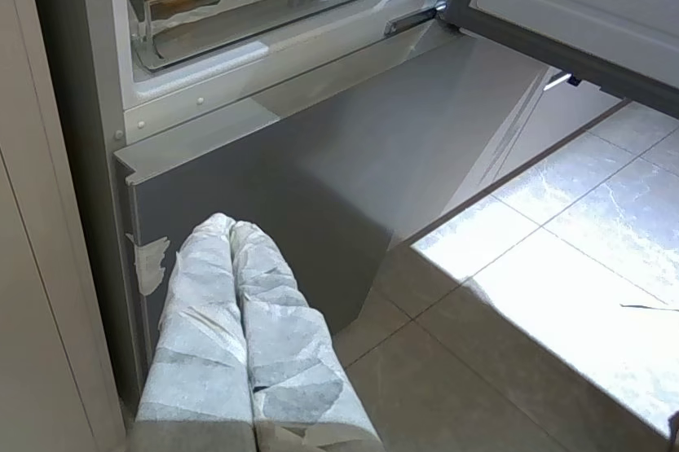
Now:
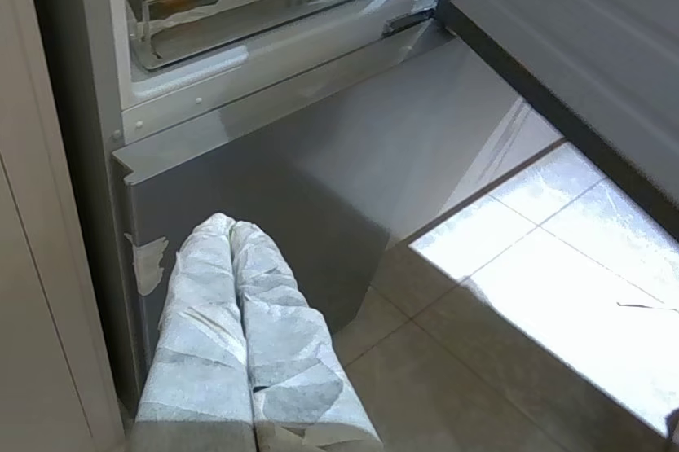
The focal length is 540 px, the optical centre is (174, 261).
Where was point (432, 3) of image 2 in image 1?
[436, 2]
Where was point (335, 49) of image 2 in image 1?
[338, 49]
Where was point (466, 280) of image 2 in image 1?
[468, 281]
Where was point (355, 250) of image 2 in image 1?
[357, 250]
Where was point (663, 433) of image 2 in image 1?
[666, 435]
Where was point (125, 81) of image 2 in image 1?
[127, 81]
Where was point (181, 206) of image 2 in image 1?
[183, 207]
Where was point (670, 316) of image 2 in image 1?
[673, 317]
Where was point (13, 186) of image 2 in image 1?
[15, 187]
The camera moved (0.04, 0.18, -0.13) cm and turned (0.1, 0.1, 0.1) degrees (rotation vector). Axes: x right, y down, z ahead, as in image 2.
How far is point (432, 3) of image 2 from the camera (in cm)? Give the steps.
Match in image 1: (436, 2)
Lens distortion: small
Corrected for the turn = (436, 2) rotated by (-0.1, -0.1, -0.1) degrees = (434, 3)
Shift in x = 434 - 432 = 2 px, too small to triangulate
Estimated depth ≈ 79.7 cm
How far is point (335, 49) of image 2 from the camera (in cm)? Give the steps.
Match in image 1: (338, 49)
Lens distortion: small
Corrected for the turn = (338, 49) rotated by (-0.1, -0.1, -0.1) degrees = (336, 50)
Shift in x = 336 - 335 = 1 px, too small to triangulate
Estimated depth ≈ 72.7 cm
